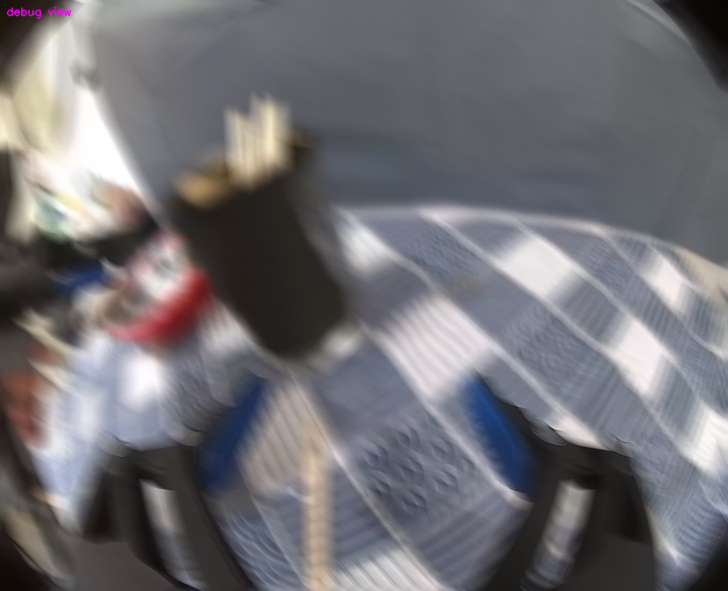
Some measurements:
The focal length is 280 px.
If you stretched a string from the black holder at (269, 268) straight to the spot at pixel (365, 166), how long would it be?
Close to 22cm.

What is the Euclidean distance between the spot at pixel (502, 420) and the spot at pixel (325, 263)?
approx 14cm

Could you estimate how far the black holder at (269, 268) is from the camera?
It's about 15cm away.

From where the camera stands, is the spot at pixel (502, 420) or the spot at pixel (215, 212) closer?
Pretty sure it's the spot at pixel (502, 420).

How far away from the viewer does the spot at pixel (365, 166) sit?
The spot at pixel (365, 166) sits about 31cm away.

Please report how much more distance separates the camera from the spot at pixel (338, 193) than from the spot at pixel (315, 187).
I'd say 20cm.

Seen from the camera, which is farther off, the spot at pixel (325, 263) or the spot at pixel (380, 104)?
That's the spot at pixel (380, 104).

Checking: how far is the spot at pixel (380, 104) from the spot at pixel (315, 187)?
Close to 18cm.

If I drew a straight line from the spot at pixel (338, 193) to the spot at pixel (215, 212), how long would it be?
Looks like 25cm.

